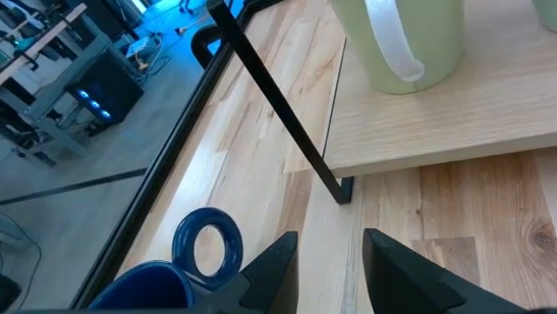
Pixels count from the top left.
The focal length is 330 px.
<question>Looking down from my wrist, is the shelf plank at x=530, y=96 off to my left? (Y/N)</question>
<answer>N</answer>
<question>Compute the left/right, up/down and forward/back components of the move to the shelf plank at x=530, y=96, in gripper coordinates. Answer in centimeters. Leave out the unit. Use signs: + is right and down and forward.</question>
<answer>(13.8, -3.8, 12.1)</answer>
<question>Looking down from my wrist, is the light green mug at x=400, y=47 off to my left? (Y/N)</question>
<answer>N</answer>
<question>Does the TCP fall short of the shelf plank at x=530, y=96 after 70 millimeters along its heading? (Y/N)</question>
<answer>Y</answer>
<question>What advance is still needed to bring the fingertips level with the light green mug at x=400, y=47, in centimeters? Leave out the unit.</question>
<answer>10.7</answer>
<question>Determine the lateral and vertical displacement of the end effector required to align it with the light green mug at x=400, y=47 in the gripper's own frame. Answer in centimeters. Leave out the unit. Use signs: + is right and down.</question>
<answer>(4.8, -6.6)</answer>
